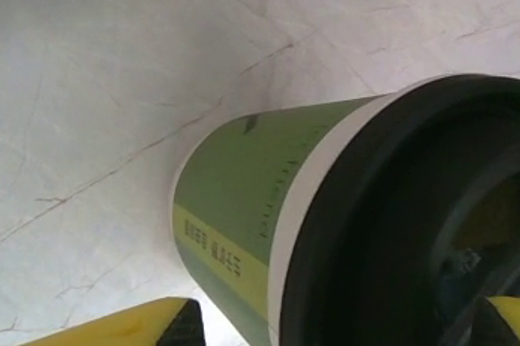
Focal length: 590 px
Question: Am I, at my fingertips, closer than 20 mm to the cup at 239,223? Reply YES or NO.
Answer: NO

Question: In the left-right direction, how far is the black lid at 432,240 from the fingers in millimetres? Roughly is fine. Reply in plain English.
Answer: 15 mm right or so.

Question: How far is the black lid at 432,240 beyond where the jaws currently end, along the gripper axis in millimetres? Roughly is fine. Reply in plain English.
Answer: The black lid at 432,240 is 6 mm ahead.

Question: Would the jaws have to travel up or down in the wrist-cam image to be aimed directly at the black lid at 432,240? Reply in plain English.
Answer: Go up to aim at the black lid at 432,240.

